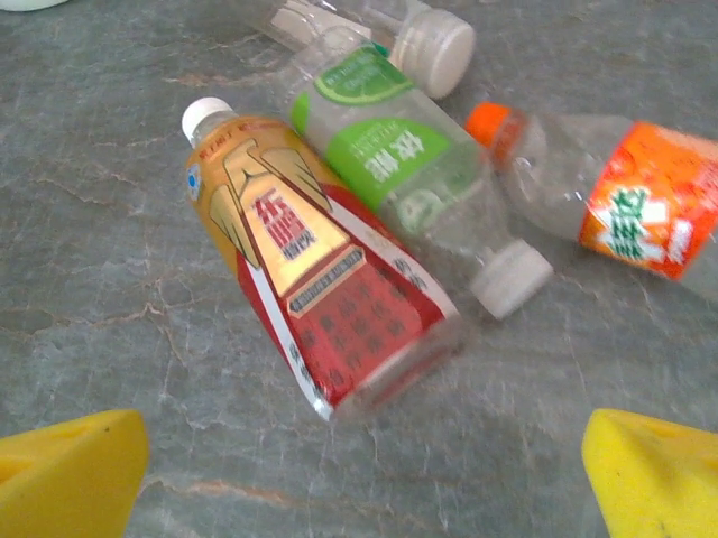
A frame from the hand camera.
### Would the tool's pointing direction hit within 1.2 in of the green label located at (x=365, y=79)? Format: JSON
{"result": false}

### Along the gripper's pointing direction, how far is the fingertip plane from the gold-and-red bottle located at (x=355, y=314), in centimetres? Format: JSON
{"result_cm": 6.6}

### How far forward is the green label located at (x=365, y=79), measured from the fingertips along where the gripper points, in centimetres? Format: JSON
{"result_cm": 15.1}

